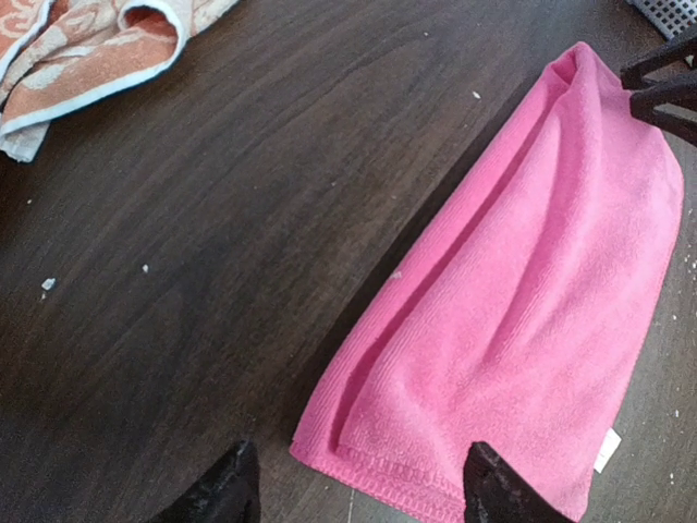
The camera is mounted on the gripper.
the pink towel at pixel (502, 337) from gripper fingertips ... 8.9 centimetres
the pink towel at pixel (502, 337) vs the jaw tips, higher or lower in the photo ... higher
